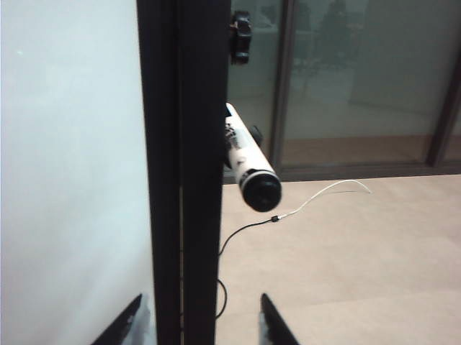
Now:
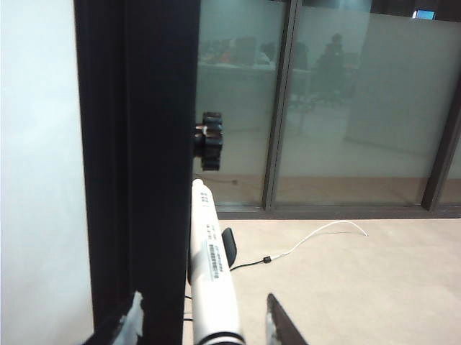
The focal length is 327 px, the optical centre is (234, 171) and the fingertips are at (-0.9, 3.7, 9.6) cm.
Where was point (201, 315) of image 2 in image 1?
[241, 164]
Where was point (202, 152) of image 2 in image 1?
[233, 46]
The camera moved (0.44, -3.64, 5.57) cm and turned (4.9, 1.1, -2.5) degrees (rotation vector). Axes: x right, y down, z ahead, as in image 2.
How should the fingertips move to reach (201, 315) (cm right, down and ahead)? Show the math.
Same point in image 1: (241, 164)
Lens distortion: small
With the camera's turn undone = (241, 164) rotated by (-4.9, -1.1, 2.5) degrees = (234, 192)
Disparity in y = 192 - 315 = -123 px
Pixels from centre = 192 - 171 = 21 px
Depth = (focal length * move down - pixels from centre * move ahead) / disparity = (327 * (-3.64) - 21 * 5.57) / (-123) = (-1190.28 - 116.97) / (-123) = -1307.25 / (-123) = 10.6 cm
Right of the camera = (x - centre x) * depth / focal length = (201 - 234) * 10.6 / 327 = -1.1 cm
Down from the camera = (y - centre y) * depth / focal length = (315 - 171) * 10.6 / 327 = 4.7 cm
From the fingertips = (right, down, depth) - fingertips = (-1.1, 4.7, 10.6) - (-0.9, 3.7, 9.6) = (-0.2, 1.0, 1.0) cm
Is that point where the fingertips would close? maybe
